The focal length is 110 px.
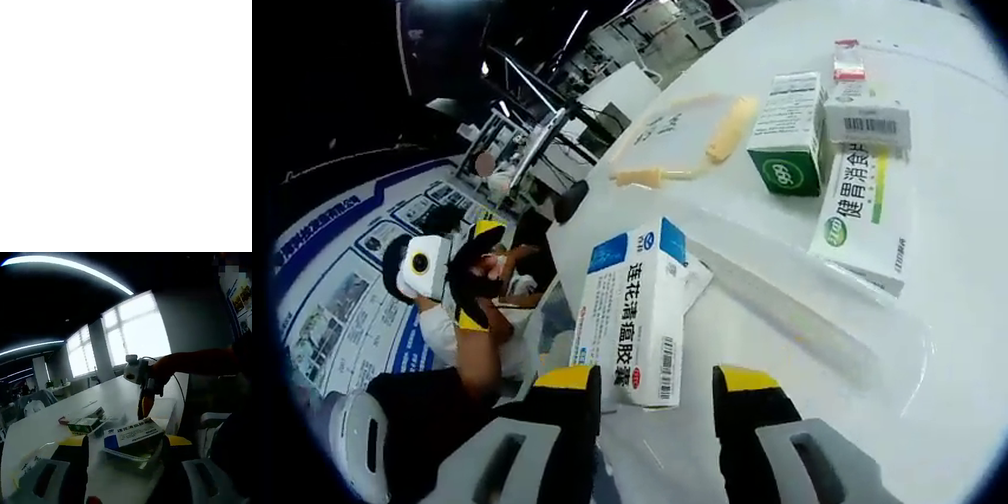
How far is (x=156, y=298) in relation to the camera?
79.95 inches

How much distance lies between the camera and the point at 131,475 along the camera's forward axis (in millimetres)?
152

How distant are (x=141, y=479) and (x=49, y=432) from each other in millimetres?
466

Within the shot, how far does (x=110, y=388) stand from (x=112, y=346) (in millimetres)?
2275

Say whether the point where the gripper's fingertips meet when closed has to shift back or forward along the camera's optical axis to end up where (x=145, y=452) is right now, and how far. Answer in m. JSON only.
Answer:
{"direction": "forward", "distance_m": 0.059}

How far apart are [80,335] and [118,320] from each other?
5.617 feet

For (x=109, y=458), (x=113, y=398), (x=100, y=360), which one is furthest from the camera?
(x=100, y=360)

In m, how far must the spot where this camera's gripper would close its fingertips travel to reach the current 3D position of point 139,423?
0.138

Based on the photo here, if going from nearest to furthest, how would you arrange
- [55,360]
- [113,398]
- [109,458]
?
1. [109,458]
2. [113,398]
3. [55,360]

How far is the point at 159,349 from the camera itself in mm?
2396

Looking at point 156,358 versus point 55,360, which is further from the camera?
point 55,360

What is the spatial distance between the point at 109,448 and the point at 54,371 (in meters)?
6.424

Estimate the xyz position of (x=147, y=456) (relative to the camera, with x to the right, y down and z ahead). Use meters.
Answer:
(0.039, 0.146, 0.169)

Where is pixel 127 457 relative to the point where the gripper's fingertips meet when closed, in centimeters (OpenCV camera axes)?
(0.2, 6.8, 2.5)

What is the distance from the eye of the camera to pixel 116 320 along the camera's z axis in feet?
9.098

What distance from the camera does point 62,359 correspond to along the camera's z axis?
15.010 ft

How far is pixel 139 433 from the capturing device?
20.8 centimetres

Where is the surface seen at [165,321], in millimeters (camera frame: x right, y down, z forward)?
(851, -1246, 2097)

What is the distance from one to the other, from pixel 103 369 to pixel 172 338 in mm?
2172

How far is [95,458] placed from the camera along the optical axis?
216 mm

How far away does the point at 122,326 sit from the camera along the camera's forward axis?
2.726 meters

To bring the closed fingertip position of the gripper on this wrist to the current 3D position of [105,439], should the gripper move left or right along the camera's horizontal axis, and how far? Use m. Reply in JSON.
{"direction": "left", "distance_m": 0.045}

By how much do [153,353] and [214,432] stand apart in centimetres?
241.0

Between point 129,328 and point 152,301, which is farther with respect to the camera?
point 129,328

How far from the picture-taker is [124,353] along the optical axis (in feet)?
9.617

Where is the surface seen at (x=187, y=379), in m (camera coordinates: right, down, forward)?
(0.453, 0.004, 0.737)

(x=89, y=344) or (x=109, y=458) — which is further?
(x=89, y=344)
